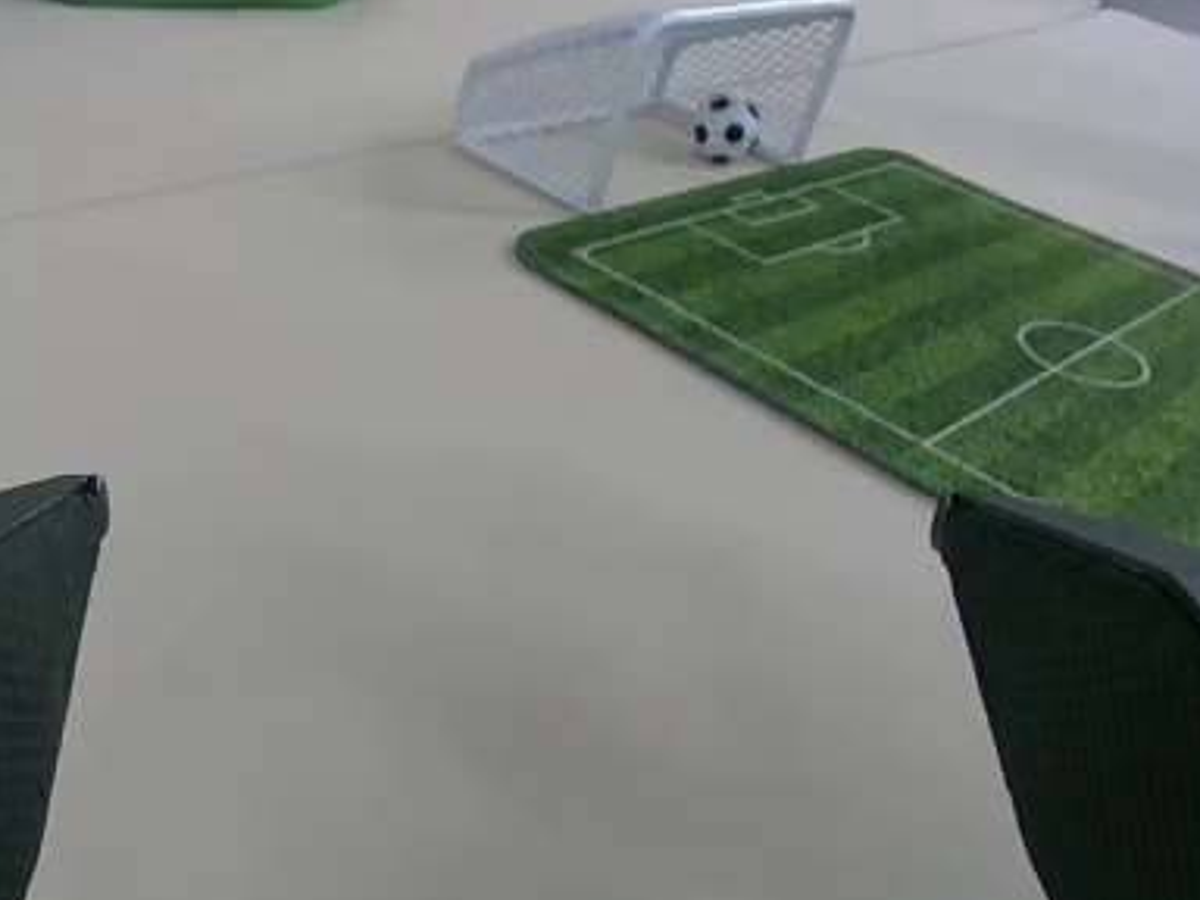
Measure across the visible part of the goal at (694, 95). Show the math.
Real span: about 12.9 cm
Edge pixels: (457, 143), (840, 66)
Span in the image = sqrt((840 - 457)^2 + (143 - 66)^2) = 391 px
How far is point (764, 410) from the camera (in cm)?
27.1
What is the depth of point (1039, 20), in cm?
69.6
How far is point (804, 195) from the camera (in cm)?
38.6
